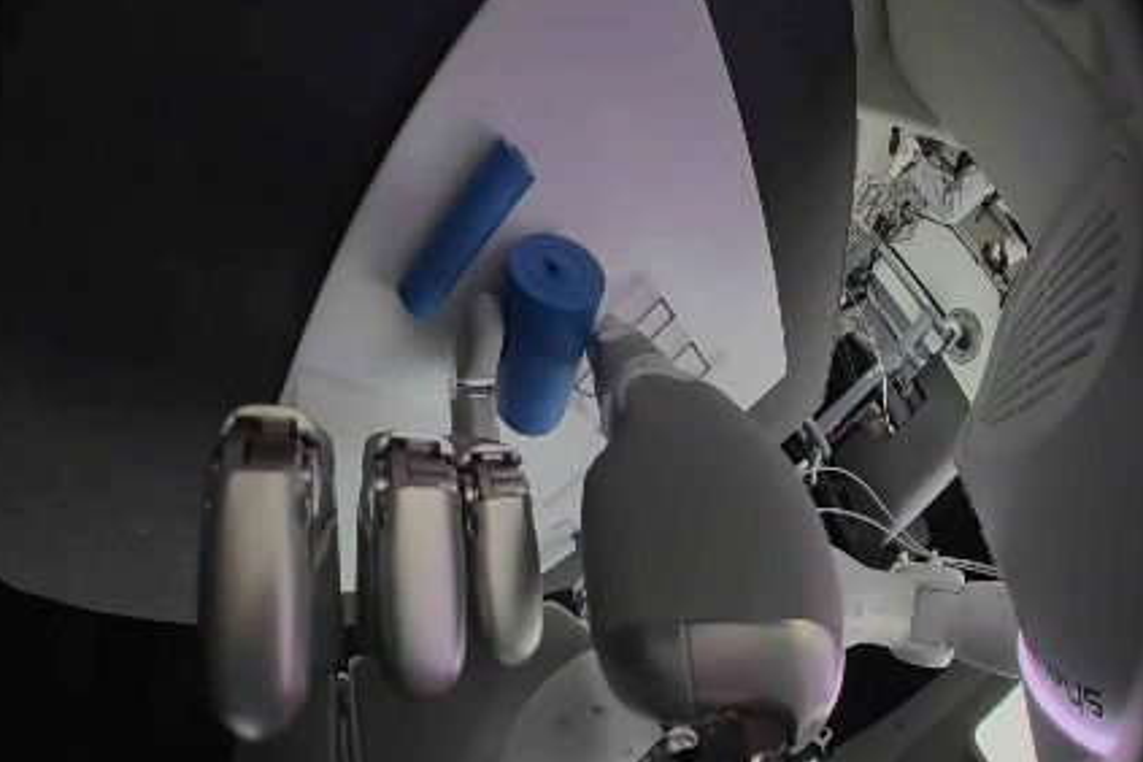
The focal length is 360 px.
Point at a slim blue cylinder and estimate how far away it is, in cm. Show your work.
Pixel: (501, 182)
Edges: (406, 307), (518, 155)
Span in the image = √((518 - 406)² + (307 - 155)²) = 189 px
Actual span ≈ 4.8 cm
Depth = focal length · actual span / span in the image = 360 · 4.8 / 189 = 9.1 cm
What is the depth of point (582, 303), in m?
0.111
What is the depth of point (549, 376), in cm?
12.5
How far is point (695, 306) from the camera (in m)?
0.188
